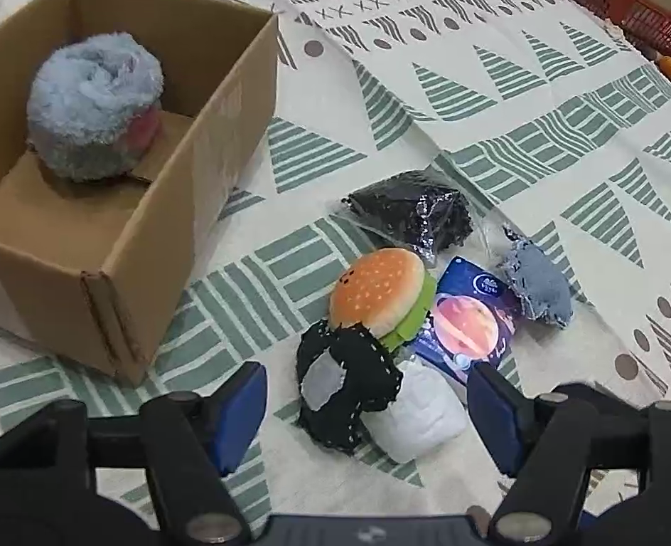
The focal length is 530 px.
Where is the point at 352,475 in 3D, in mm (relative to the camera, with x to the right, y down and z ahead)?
(7, 94, 234)

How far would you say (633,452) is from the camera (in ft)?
0.277

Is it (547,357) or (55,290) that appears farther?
(547,357)

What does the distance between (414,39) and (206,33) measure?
0.229m

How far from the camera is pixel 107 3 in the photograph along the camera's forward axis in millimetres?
282

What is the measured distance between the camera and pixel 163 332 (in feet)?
0.748

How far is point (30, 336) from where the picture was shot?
207 millimetres

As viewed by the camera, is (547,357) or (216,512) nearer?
(216,512)

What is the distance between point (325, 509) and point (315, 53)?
32.2cm

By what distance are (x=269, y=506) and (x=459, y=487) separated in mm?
94

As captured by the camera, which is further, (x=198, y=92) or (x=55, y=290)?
(x=198, y=92)

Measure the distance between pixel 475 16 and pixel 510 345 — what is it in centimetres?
36.5

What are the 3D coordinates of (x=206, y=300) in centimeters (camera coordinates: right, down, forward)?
(-6.7, 1.5, 27.0)

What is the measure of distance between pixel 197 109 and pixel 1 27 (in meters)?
0.144

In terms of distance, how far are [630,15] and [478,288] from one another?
52.7 centimetres

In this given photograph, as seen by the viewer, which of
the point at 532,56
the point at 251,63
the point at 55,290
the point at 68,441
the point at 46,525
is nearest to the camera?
the point at 46,525

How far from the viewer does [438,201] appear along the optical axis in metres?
0.280

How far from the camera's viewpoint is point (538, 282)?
274 millimetres

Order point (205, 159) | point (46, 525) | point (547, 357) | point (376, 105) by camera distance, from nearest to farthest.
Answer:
point (46, 525) → point (205, 159) → point (547, 357) → point (376, 105)

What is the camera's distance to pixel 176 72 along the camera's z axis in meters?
0.313

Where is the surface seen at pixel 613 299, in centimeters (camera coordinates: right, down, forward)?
(18.7, 2.0, 32.3)

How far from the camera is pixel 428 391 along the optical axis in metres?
0.237

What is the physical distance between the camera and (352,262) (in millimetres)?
301
